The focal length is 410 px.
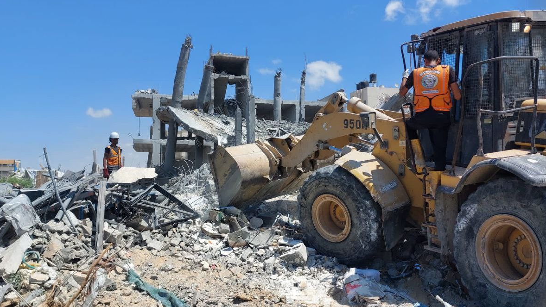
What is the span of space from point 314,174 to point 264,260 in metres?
1.28

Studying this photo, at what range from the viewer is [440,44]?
15.0 ft

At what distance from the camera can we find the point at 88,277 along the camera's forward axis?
4.39 metres

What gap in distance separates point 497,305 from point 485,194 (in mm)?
903

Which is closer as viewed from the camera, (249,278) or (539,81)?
(539,81)

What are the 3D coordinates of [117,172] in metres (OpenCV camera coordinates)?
(-2.69, 0.33, 7.24)

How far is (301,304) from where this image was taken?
13.5ft

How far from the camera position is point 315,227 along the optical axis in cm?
542

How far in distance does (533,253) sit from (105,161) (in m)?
7.34

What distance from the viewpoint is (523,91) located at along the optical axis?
3903mm

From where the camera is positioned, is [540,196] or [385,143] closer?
[540,196]

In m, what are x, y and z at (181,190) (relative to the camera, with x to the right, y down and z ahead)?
(-2.18, 0.88, 9.91)

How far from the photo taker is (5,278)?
4.40 meters

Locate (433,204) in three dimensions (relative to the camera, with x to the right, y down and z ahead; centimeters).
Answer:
(166, 53, 426)

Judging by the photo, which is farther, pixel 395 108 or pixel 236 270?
pixel 395 108

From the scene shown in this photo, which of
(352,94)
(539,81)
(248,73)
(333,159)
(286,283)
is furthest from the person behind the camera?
(352,94)

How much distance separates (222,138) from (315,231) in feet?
20.3

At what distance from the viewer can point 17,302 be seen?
4.16 m

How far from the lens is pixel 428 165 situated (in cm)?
439

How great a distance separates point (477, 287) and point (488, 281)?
0.12 metres

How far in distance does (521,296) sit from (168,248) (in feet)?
14.6

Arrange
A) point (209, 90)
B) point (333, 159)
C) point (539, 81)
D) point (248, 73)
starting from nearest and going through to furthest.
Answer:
point (539, 81) → point (333, 159) → point (209, 90) → point (248, 73)

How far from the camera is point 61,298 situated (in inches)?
163
